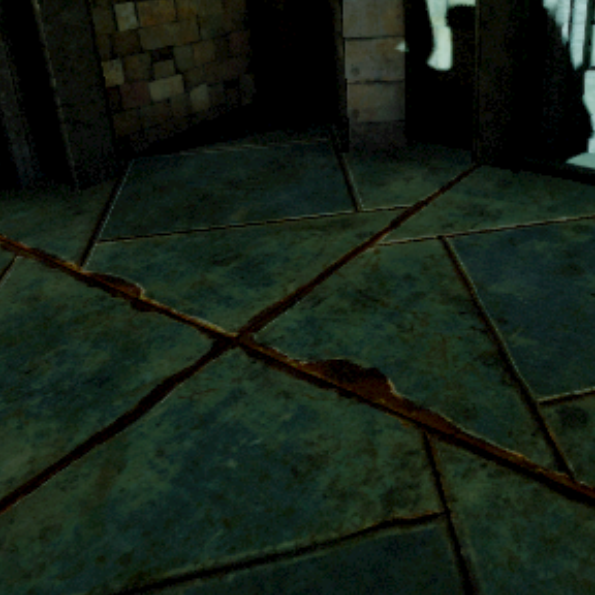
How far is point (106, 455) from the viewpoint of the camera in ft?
13.8

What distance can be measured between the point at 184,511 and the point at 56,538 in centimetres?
59

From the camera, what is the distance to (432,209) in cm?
638

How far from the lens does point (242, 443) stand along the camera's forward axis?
414 centimetres

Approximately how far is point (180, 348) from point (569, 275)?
3.00 meters

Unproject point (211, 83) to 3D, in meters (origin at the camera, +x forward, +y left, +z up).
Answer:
(8.73, 1.10, 2.83)

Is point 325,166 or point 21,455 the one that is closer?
point 21,455

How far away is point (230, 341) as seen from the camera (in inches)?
195

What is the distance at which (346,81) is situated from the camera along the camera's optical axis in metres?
7.40

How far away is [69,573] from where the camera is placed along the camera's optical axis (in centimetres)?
363

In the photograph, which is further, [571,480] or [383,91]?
[383,91]

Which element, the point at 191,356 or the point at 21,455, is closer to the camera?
the point at 21,455

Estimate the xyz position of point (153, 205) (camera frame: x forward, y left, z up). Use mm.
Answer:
(7019, 1381, 974)

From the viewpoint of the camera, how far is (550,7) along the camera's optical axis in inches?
240

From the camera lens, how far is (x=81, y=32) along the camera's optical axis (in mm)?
6830

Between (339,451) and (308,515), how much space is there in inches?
16.8

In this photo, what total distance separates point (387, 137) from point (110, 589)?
222 inches

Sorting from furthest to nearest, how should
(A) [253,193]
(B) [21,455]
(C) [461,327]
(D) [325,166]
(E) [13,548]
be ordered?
(D) [325,166], (A) [253,193], (C) [461,327], (B) [21,455], (E) [13,548]

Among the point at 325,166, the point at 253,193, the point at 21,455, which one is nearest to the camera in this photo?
the point at 21,455

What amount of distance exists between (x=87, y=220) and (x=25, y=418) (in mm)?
2743

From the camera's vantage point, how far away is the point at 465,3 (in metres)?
6.70

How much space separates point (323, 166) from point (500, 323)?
3.49 metres

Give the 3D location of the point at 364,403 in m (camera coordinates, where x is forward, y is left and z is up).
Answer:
(4.26, -0.44, -0.62)
